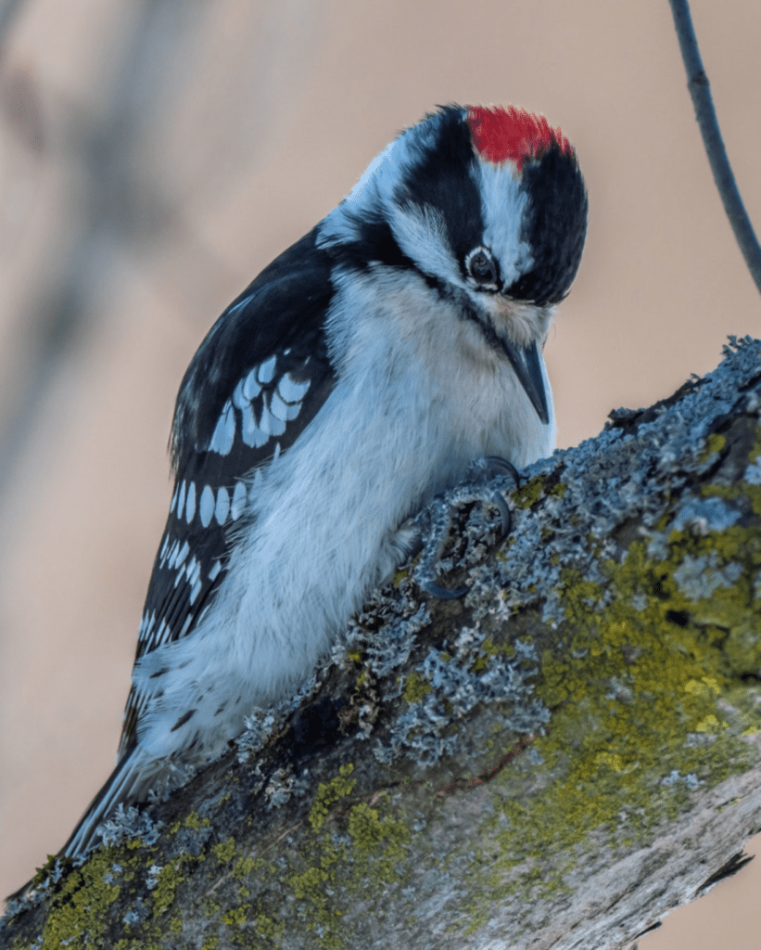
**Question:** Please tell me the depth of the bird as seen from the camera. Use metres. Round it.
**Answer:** 0.20m

